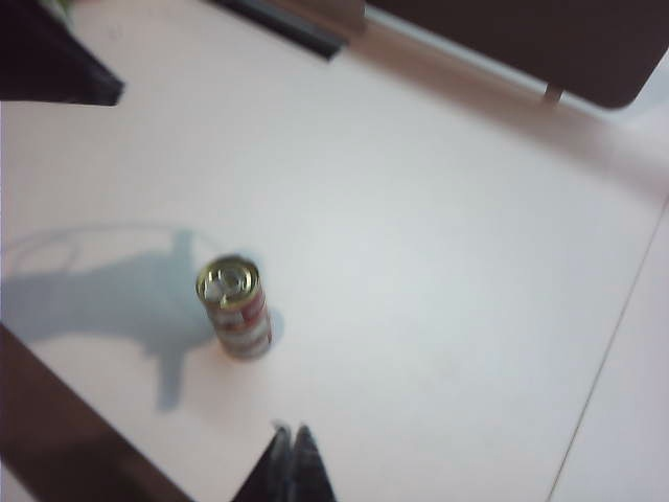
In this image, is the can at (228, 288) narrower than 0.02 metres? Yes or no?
No
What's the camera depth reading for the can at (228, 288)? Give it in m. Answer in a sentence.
The camera sees the can at (228, 288) at a depth of 0.409 metres.
